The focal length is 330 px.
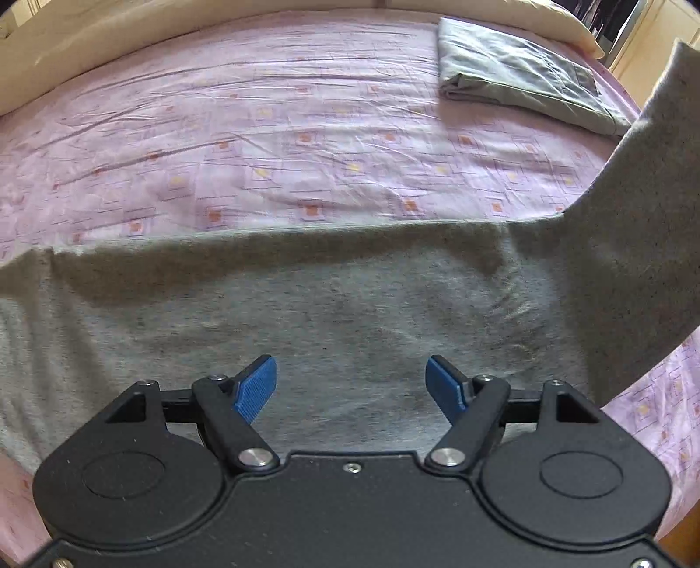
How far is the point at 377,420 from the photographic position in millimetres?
203

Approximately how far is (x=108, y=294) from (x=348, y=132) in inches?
10.65

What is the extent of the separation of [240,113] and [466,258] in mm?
283

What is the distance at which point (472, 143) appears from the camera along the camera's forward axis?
0.31m

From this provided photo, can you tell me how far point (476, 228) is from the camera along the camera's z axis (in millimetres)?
253

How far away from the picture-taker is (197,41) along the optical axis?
0.40m

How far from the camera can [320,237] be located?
0.798 ft

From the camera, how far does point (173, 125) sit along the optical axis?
1.006 ft

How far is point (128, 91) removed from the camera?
346 millimetres

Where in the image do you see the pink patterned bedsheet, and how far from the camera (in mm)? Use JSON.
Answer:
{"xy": [263, 144], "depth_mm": 294}

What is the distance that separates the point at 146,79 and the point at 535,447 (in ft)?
1.94

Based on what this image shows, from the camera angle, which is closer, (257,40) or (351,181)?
(351,181)

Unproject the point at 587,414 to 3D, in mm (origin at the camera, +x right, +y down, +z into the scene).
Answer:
(67, 37, 70)

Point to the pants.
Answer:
[648,227]

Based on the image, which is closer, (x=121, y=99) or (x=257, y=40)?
(x=121, y=99)

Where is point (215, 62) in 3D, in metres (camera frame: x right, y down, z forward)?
(-0.201, -0.327, 0.363)

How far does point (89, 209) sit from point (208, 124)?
6.50 inches

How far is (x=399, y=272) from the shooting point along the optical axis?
0.796 feet

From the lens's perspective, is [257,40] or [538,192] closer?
[538,192]

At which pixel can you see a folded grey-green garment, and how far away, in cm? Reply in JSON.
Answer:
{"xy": [525, 83], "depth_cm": 33.2}
